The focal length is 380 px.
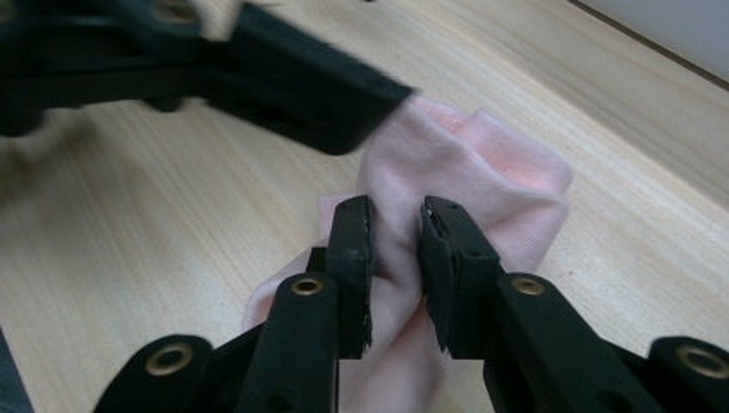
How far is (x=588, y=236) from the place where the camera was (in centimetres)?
12.6

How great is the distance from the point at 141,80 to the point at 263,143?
0.089 meters

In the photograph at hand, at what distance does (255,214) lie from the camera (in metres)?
0.142

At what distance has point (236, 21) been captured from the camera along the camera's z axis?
0.067 m

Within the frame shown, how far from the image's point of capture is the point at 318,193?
14.3 cm

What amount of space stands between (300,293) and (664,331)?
117 mm

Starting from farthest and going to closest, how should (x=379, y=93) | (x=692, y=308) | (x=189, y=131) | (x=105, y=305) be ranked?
(x=189, y=131) → (x=105, y=305) → (x=692, y=308) → (x=379, y=93)

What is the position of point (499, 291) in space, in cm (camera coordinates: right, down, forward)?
(2.4, 1.5, 6.5)

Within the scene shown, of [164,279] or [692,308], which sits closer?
[692,308]

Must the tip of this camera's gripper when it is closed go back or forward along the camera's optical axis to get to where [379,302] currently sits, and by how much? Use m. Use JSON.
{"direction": "back", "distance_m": 0.024}

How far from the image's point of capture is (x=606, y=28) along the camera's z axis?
0.513ft

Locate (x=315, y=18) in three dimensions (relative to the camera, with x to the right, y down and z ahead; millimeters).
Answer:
(-23, -89, 177)

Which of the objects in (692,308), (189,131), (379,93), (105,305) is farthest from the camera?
(189,131)

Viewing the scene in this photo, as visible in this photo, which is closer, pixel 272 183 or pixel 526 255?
pixel 526 255

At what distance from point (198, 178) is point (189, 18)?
95mm

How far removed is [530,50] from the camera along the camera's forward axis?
0.156 metres

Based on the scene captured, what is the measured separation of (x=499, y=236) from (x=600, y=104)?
0.299ft

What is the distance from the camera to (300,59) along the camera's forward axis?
0.071 metres

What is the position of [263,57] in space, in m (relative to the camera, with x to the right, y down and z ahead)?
(-0.019, -0.028, 0.071)

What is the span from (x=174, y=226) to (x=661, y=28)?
0.202m

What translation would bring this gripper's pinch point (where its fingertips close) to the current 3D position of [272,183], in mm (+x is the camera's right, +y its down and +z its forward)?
(-45, -16, 34)

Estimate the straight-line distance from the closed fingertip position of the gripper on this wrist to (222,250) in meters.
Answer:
0.067

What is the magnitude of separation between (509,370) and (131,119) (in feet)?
0.583

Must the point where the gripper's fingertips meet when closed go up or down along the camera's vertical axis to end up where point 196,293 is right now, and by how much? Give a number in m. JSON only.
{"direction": "down", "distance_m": 0.025}

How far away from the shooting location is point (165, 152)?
6.20 inches

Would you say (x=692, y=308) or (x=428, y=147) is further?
(x=692, y=308)

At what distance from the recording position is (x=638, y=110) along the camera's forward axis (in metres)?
0.141
